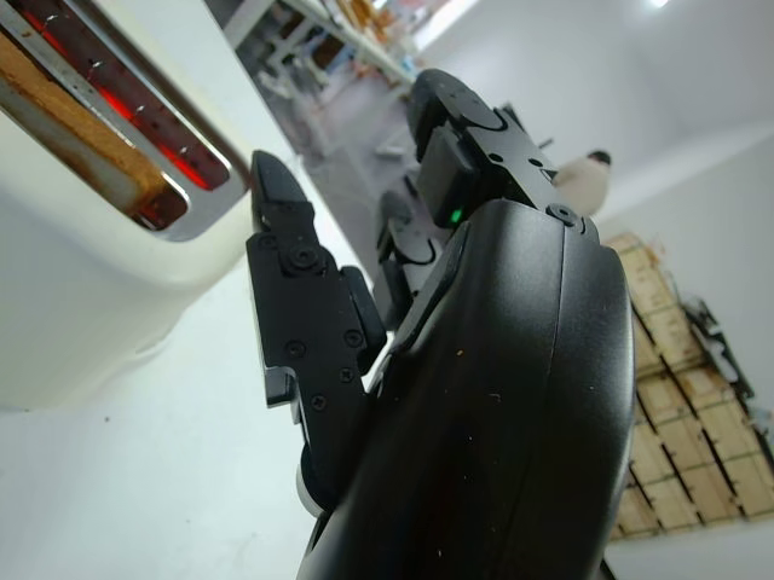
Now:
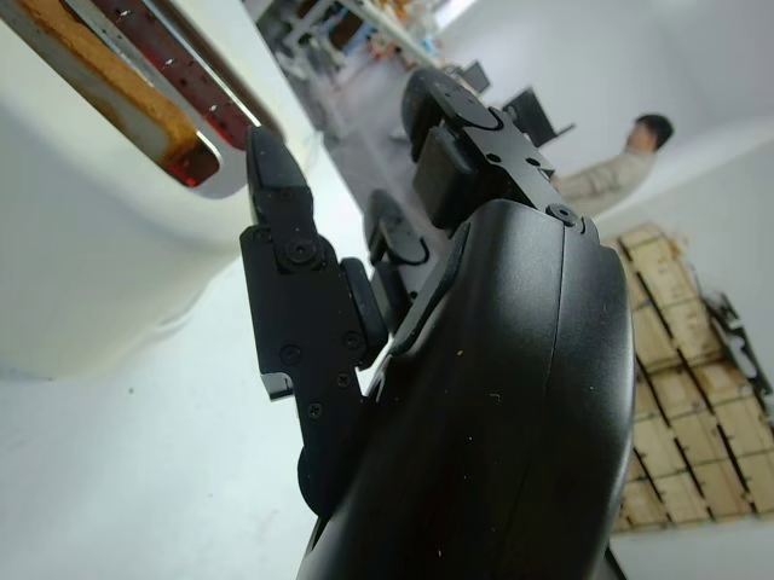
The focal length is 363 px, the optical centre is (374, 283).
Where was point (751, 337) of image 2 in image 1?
[731, 342]
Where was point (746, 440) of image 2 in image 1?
[731, 443]
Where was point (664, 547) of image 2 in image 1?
[657, 554]
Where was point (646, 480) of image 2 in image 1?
[635, 487]
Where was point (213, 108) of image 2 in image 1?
[184, 149]
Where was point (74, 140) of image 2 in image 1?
[45, 195]
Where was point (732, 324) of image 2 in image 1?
[711, 330]
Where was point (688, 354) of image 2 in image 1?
[671, 360]
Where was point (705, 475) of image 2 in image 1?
[693, 480]
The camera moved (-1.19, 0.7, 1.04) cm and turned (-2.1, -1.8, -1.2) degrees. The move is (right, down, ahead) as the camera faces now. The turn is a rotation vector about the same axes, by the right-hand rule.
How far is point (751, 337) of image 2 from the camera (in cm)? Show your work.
Same point in image 1: (731, 342)
Lens distortion: too large to triangulate
Depth ≈ 236.4 cm
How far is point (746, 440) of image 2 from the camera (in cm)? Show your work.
Same point in image 1: (731, 443)
Lens distortion: too large to triangulate
Depth ≈ 221.1 cm
